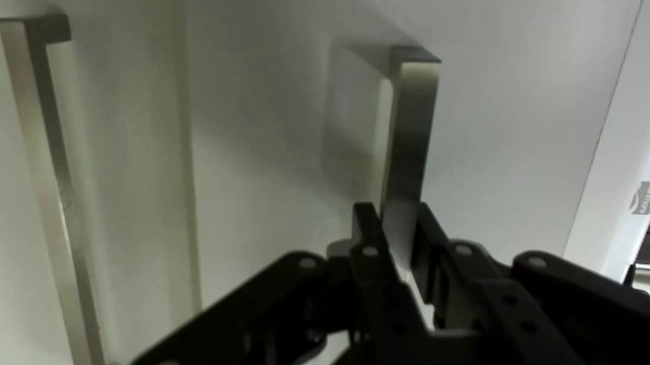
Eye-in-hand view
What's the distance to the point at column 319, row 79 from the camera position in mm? 181mm
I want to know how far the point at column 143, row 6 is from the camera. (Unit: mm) 185mm
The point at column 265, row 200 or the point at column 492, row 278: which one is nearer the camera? the point at column 492, row 278
